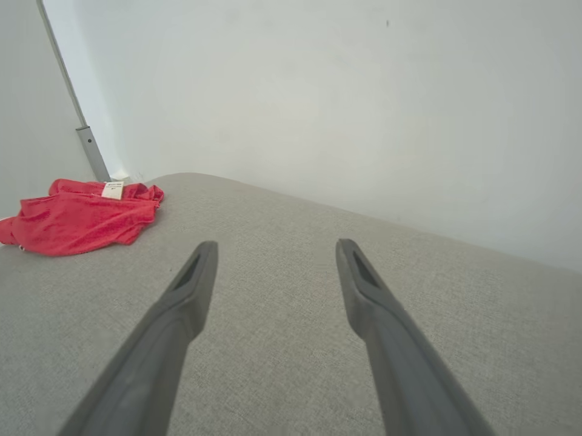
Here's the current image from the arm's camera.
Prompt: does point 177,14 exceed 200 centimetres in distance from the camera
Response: no

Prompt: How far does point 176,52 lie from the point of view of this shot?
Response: roughly 71.7 centimetres

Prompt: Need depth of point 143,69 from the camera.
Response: roughly 80.8 centimetres

